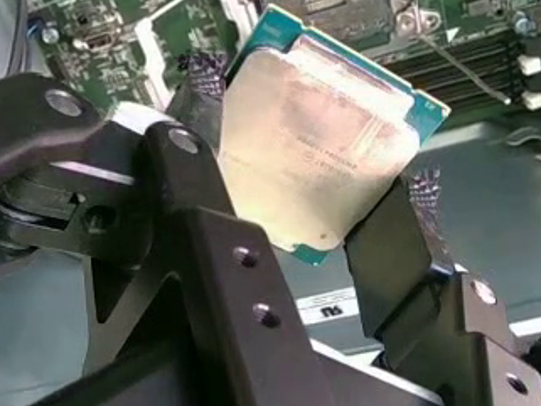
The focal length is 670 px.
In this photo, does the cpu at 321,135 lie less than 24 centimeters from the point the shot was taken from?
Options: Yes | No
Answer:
Yes
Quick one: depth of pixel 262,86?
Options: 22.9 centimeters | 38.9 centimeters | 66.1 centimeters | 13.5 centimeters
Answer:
13.5 centimeters
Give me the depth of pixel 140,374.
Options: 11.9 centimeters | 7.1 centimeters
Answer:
7.1 centimeters
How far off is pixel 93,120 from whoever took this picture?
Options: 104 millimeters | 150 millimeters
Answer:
104 millimeters
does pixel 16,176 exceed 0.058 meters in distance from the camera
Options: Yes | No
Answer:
Yes
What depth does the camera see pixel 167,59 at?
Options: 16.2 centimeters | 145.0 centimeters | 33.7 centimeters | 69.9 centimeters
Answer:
33.7 centimeters
